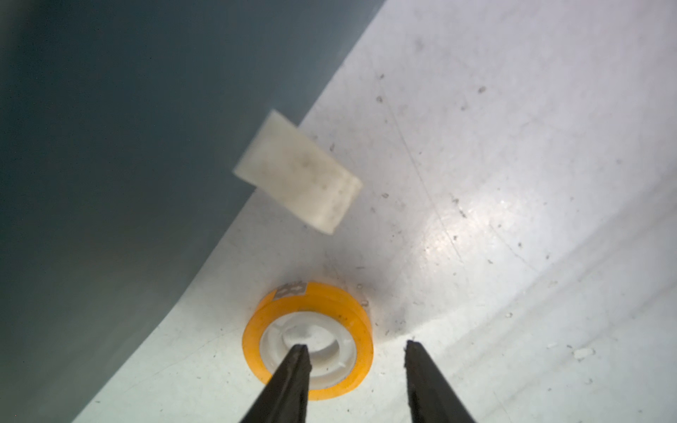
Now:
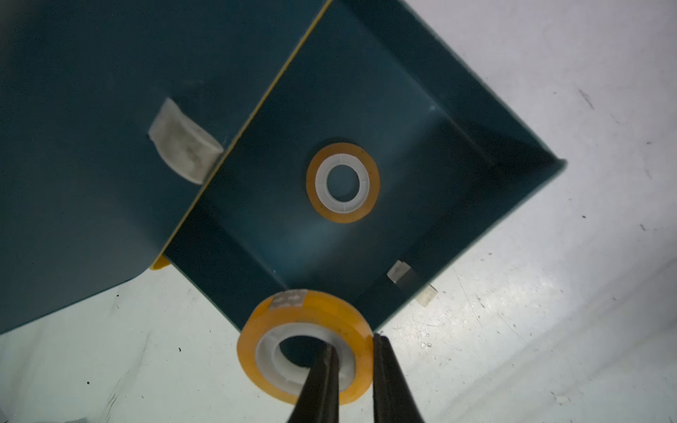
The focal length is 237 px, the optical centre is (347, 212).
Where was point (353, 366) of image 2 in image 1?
moved
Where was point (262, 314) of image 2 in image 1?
moved
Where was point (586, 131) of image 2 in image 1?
out of view
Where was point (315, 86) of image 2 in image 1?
out of view
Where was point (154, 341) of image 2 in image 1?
out of view
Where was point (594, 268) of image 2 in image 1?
out of view
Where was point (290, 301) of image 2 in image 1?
moved
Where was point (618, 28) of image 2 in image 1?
out of view
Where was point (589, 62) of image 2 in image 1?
out of view
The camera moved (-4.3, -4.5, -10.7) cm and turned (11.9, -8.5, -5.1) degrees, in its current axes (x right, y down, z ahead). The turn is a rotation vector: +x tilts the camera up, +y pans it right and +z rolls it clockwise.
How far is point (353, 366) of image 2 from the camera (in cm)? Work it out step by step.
Match in image 1: it moved, so can't triangulate
Depth by eye ≈ 7.9 cm
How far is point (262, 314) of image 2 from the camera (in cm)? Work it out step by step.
Match in image 1: it moved, so can't triangulate
Depth by eye ≈ 7.8 cm
